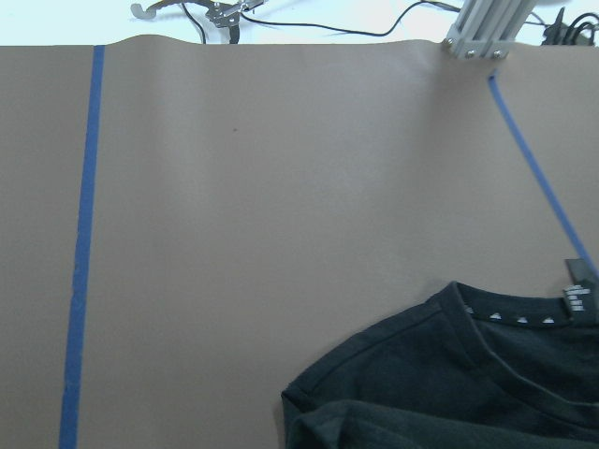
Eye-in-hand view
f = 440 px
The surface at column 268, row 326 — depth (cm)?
30.5
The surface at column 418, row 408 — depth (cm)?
28.7
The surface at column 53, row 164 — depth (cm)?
34.9
